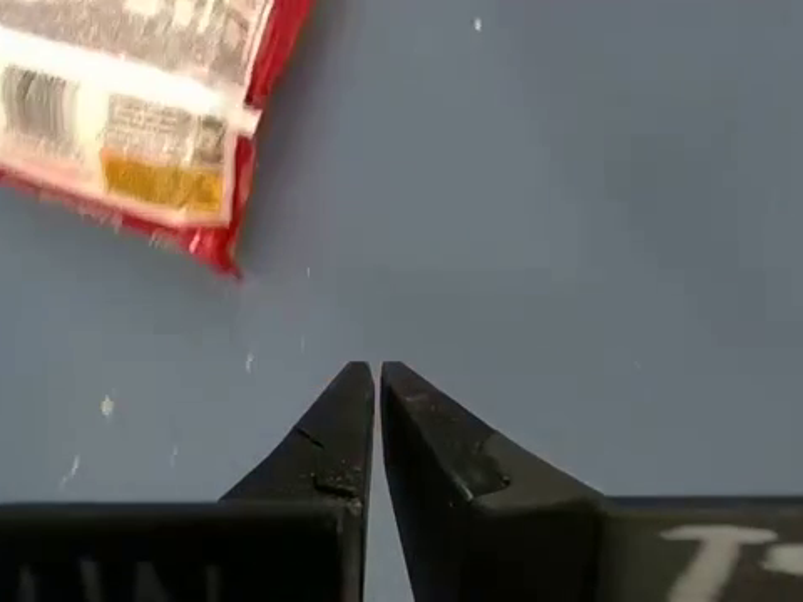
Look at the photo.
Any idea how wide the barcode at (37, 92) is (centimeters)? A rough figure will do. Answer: 2 cm.
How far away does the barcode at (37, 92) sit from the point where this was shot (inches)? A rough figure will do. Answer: 7 in.
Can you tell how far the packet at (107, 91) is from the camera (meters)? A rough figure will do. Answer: 0.16 m.
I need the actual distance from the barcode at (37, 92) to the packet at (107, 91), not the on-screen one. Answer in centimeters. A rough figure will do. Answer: 3 cm.
